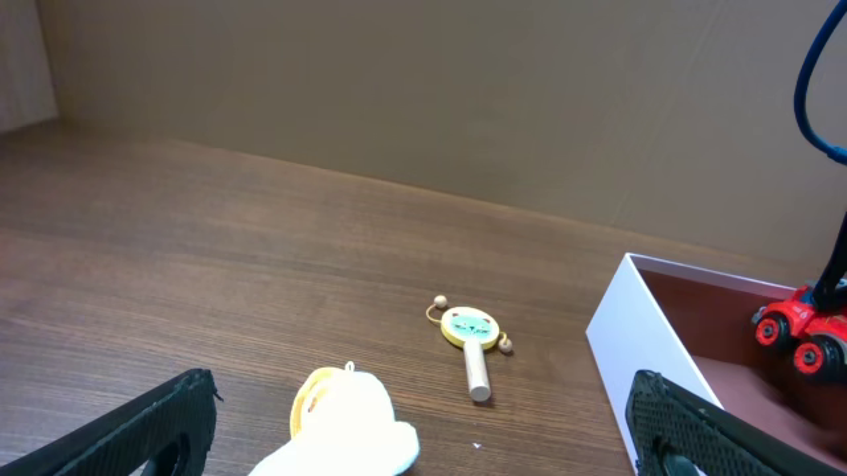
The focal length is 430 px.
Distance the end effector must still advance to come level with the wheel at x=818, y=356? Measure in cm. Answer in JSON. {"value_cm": 16.2}
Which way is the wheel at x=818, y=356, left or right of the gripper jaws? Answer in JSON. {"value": "right"}
